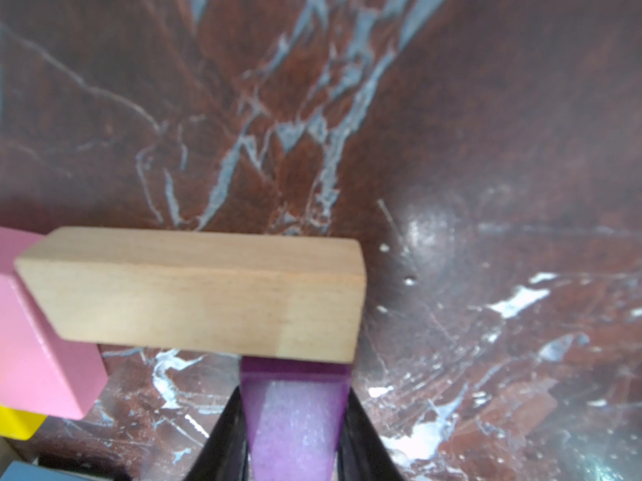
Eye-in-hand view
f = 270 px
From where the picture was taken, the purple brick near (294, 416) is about 8 cm away.
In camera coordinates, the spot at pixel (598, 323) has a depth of 8 cm.
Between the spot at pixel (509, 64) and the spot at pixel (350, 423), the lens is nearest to the spot at pixel (509, 64).
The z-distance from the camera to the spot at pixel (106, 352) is 9 cm.
